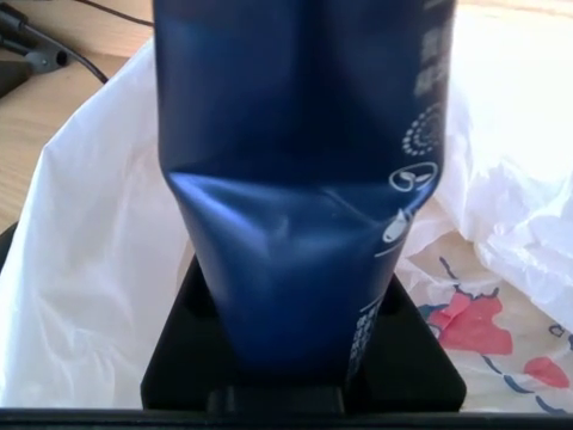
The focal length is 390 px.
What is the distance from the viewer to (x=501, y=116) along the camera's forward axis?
0.144m

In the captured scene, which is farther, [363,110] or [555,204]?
[555,204]

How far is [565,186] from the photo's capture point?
15.2 cm

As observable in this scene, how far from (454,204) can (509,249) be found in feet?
0.094

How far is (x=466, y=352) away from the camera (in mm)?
173

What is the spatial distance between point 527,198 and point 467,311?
5.6 cm

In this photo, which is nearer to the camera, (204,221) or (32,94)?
(204,221)

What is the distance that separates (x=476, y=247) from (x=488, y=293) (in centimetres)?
2.2

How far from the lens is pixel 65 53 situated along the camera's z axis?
367 mm

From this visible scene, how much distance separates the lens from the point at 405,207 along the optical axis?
0.053 m

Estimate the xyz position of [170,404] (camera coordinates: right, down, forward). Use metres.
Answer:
(-0.019, 0.031, 0.063)

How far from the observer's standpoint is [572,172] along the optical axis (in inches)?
5.86

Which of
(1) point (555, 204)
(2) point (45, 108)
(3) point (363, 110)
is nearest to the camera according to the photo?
(3) point (363, 110)

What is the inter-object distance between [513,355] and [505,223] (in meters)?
0.056

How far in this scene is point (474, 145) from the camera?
152mm

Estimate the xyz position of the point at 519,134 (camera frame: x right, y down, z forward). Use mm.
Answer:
(82, -29, 146)

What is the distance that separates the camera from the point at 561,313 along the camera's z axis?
0.565 ft

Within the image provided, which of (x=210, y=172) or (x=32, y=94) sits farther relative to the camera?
(x=32, y=94)

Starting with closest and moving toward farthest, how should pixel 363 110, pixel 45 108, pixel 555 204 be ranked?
pixel 363 110
pixel 555 204
pixel 45 108

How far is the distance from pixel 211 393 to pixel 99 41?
0.413 meters

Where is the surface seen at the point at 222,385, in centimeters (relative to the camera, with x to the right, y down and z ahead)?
(-1.1, 2.9, 6.5)

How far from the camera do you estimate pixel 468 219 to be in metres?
0.175

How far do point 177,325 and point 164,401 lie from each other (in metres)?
0.015
